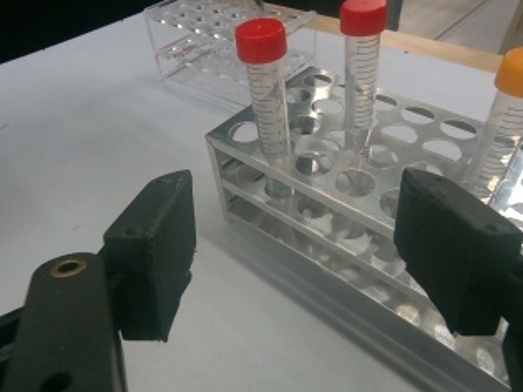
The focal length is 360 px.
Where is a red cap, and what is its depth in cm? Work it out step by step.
Location: (261, 45)
Opposite edges: (236, 41), (286, 41)
Size in the image = 286 − 236 = 50 px
Physical size ≈ 2.0 cm
Distance from the camera = focal length × physical size / size in the image = 360 × 2.0 / 50 = 14.4 cm
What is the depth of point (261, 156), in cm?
19.1
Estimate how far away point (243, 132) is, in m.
0.22
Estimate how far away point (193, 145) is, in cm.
32.0
